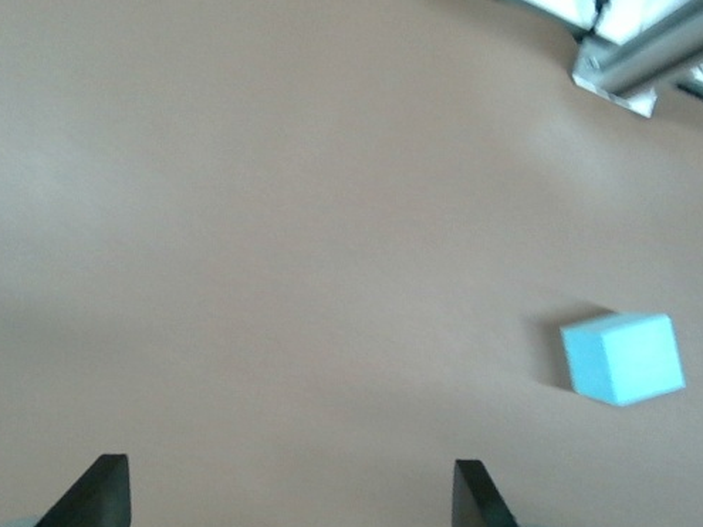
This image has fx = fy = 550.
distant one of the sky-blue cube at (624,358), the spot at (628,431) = The spot at (628,431)
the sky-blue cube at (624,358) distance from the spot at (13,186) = 49.3 cm
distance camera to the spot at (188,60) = 44.6 cm
